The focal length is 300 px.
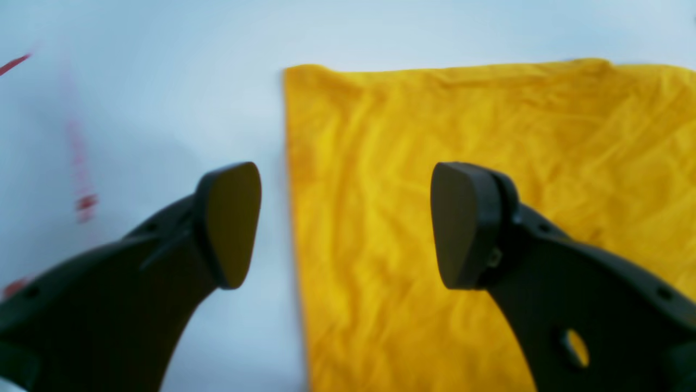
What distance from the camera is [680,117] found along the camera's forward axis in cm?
20.6

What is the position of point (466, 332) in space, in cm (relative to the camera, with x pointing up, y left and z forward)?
(-8.5, -7.2, 18.9)

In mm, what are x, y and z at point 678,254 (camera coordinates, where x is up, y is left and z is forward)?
(-37, -220, 196)

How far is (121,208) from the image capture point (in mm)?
195

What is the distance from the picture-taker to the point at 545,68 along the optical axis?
210mm

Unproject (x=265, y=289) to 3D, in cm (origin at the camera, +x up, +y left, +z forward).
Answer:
(-5.9, 5.8, 19.2)

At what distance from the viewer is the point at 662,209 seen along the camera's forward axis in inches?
7.84

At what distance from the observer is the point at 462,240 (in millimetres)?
80

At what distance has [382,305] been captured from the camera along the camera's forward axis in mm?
190

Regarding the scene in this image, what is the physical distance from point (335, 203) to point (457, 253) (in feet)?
0.402

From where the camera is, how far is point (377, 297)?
191 millimetres

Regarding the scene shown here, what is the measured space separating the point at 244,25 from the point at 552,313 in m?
0.246

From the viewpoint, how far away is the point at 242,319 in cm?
19.0

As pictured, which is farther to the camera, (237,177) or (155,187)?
(155,187)

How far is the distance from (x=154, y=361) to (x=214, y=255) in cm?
2.6

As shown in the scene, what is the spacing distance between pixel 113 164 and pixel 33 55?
103 millimetres

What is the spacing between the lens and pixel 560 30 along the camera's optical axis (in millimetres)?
214

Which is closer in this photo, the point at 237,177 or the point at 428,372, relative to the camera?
the point at 237,177

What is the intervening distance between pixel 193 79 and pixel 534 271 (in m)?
0.233

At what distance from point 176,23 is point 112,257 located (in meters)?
0.225
